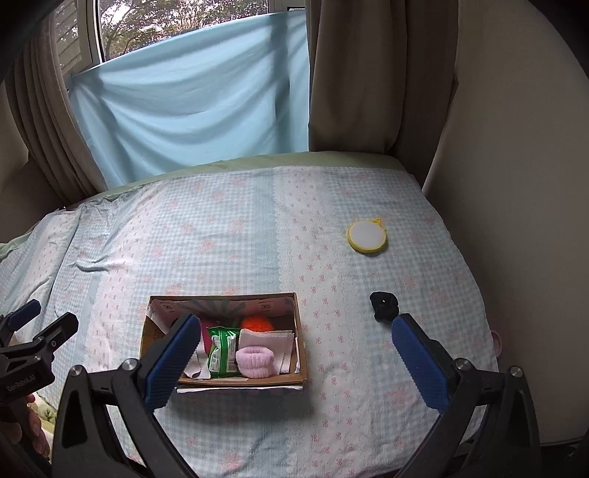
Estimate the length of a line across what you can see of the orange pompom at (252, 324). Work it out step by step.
True size ≈ 6.2 cm
Edges: (240, 324), (271, 324)
Apparent size = 271 − 240 = 31 px
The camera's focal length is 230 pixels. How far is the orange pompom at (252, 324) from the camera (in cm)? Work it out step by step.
Depth = focal length × true size / apparent size = 230 × 6.2 / 31 = 46.0 cm
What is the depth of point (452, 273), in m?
0.518
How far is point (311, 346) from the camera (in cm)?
44.7
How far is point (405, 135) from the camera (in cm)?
78.0
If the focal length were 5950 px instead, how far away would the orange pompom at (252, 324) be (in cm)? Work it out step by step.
Depth = focal length × true size / apparent size = 5950 × 6.2 / 31 = 1190.0 cm
